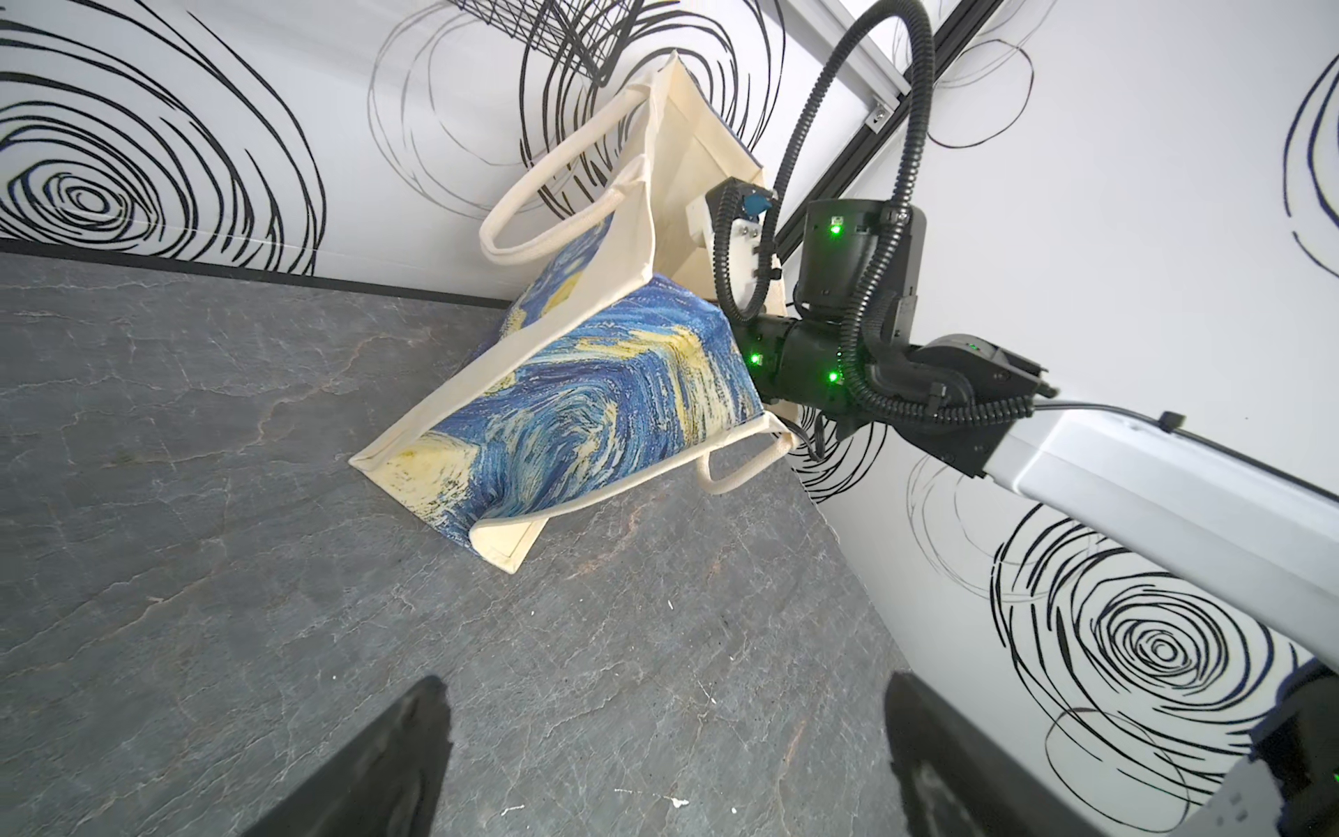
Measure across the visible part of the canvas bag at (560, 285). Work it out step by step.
True size ≈ 43.5 cm
Edges: (352, 464), (733, 137)
Apparent size = sqrt((733 - 352)^2 + (464 - 137)^2) = 502 px
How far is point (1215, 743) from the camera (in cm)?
47.9
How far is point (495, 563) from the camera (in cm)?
39.5
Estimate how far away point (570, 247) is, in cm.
33.5
